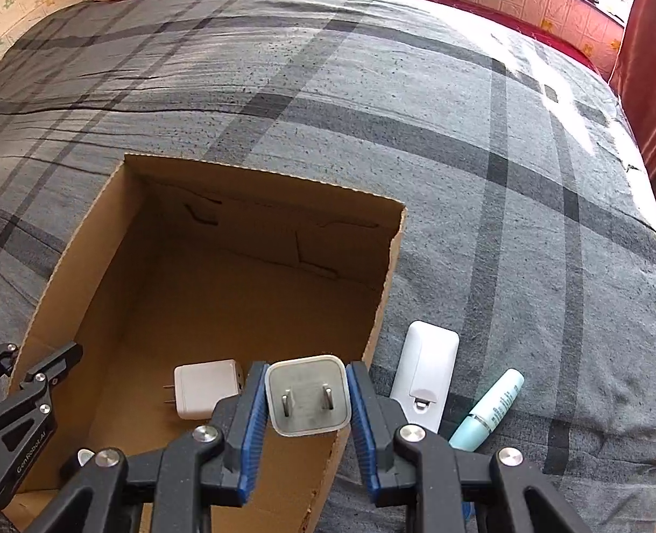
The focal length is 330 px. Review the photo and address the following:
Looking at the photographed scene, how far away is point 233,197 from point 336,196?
0.078m

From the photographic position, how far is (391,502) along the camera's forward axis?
0.062 m

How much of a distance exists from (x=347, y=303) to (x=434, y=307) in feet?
0.252

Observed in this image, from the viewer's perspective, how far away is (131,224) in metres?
0.231

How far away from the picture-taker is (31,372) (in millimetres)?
141

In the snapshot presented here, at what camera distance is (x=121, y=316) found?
0.826ft

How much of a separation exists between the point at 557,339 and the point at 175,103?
57.4 centimetres

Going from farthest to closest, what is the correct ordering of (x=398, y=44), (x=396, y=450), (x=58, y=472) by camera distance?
(x=398, y=44) > (x=58, y=472) > (x=396, y=450)

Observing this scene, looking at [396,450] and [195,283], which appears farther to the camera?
[195,283]

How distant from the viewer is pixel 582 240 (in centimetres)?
31.7

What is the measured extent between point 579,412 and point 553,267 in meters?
0.153

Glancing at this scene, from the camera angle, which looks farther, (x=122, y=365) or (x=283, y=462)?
(x=122, y=365)

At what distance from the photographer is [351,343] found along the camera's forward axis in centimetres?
26.0

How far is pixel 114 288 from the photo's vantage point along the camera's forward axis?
232 millimetres

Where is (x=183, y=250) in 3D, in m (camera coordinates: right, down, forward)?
(-0.137, -0.016, 0.296)

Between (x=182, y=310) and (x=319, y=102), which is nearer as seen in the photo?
(x=182, y=310)

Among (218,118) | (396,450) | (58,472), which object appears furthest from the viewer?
(218,118)

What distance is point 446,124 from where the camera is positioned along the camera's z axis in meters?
0.391

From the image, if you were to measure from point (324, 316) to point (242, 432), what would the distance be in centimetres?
19.5

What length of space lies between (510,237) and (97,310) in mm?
394

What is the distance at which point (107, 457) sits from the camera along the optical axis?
56 mm

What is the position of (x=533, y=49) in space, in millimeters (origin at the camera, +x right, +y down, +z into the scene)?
(465, -491, 517)

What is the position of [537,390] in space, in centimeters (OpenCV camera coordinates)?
(19.0, 10.7, 23.9)
